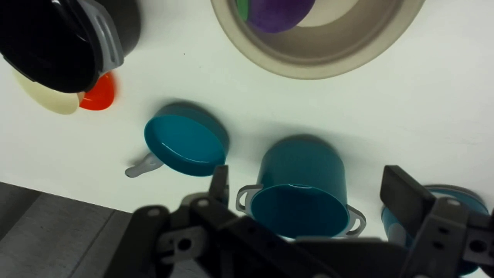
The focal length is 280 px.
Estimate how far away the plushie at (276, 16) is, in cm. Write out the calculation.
Real span ≈ 4.7 cm
Endpoints: (241, 16), (305, 16)
Apparent span = 305 − 241 = 64 px
Depth = focal length × real span / apparent span = 280 × 4.7 / 64 = 20.6 cm
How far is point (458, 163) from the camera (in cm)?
33.4
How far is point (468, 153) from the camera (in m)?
0.321
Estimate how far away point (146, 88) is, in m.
0.356
